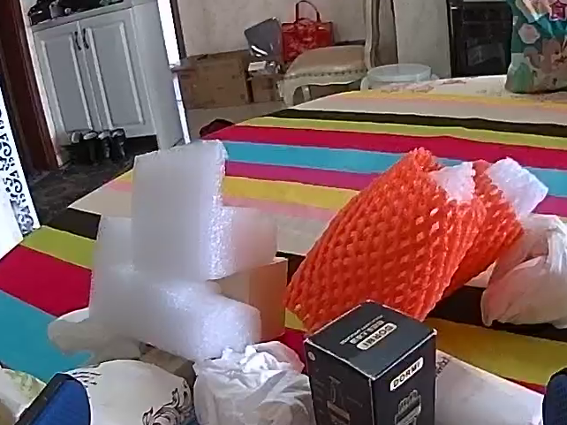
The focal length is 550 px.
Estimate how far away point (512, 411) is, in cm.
24.1
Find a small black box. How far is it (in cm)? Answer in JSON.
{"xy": [370, 362], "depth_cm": 20.0}
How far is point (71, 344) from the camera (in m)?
0.318
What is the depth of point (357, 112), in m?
0.804
